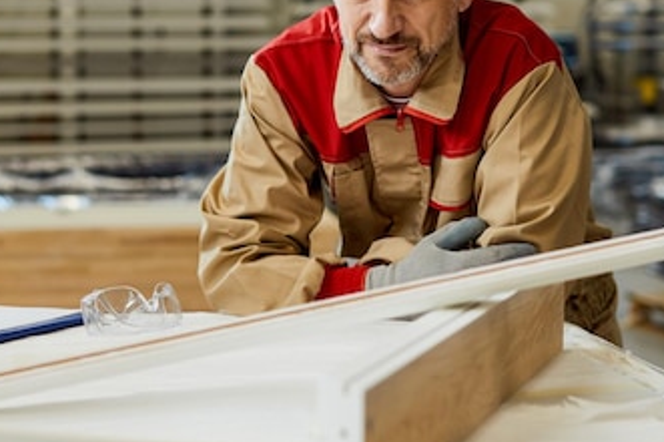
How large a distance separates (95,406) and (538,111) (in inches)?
49.4

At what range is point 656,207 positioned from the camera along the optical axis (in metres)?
8.22

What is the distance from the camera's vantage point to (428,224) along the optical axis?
2815mm

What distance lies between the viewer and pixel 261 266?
2.65 m

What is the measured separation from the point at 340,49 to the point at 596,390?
3.67 ft

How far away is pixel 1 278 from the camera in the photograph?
518 centimetres

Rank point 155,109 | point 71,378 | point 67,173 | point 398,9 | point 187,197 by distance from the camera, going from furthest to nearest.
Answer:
point 155,109 → point 67,173 → point 187,197 → point 398,9 → point 71,378

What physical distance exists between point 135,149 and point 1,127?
122 centimetres

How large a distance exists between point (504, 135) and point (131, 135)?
10.1m

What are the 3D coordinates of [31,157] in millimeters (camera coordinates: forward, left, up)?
(12126, 2690, 566)

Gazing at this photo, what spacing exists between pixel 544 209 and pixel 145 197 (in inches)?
201

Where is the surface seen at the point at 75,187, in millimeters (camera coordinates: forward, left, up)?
(8420, 1592, 206)

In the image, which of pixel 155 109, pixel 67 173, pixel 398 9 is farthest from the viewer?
pixel 155 109

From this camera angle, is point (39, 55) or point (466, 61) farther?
point (39, 55)

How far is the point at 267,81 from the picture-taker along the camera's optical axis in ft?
9.15

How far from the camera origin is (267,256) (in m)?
2.70

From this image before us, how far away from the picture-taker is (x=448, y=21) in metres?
2.67

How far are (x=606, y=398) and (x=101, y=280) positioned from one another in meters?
3.50

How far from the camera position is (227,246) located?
270 centimetres

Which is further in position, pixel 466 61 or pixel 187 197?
pixel 187 197

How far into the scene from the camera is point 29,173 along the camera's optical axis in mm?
9451

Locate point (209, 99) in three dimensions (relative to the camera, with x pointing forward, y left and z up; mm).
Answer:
(12523, 1133, 1124)

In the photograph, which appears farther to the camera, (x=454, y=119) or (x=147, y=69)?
(x=147, y=69)
